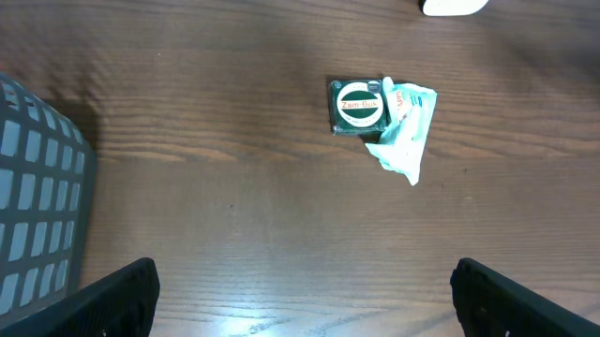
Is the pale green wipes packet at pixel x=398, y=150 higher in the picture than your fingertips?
Yes.
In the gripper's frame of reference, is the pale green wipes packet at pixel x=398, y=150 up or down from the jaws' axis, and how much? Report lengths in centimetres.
Shift 6.1 centimetres down.
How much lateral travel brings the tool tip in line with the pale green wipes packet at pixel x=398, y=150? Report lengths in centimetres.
Close to 11.0 centimetres to the right.
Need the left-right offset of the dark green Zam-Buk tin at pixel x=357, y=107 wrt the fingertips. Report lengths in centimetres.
Maybe 6.5 centimetres to the right.
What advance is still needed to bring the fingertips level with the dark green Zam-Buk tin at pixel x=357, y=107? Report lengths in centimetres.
28.6 centimetres.
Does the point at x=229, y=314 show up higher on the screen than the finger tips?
No.
